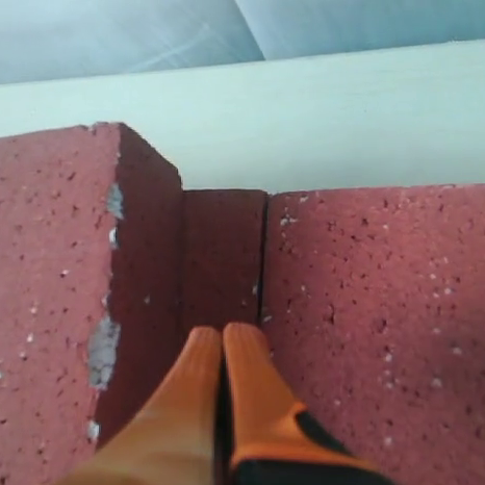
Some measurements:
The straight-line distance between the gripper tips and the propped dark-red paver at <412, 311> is 70 millimetres.
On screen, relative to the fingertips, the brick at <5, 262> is higher.
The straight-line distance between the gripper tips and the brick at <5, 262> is 78 millimetres.
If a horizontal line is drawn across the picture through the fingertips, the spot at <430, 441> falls below it.
